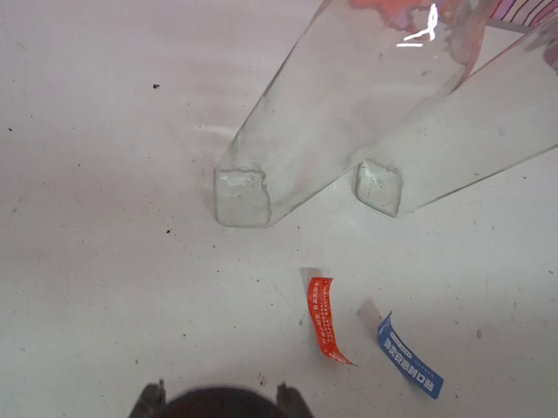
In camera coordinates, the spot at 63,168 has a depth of 25.5 centimeters.
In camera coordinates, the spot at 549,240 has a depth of 48.3 centimeters.
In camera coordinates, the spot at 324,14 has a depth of 16.5 centimeters.
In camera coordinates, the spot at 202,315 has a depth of 27.1 centimeters.
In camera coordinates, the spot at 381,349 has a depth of 33.1 centimeters.
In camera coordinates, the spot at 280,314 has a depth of 30.0 centimeters.
